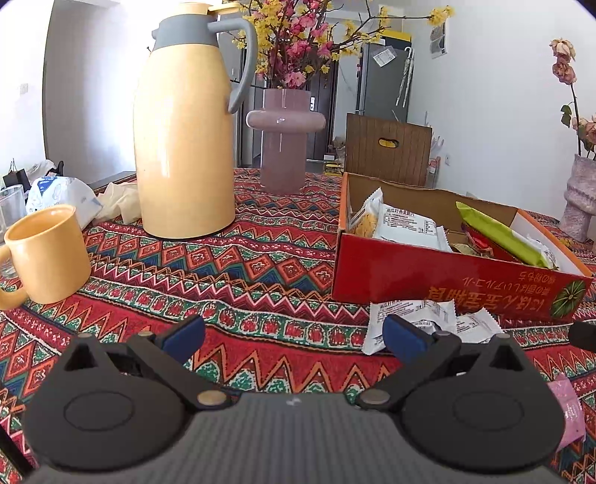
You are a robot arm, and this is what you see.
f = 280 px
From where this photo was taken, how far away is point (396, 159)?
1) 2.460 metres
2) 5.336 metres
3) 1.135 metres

3)

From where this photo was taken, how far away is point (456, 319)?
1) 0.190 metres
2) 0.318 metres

1)

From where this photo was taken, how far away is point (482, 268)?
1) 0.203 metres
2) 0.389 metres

1)

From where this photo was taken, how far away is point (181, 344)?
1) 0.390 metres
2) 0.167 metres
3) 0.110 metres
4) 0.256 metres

3)

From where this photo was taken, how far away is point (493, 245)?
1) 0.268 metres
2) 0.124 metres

1)

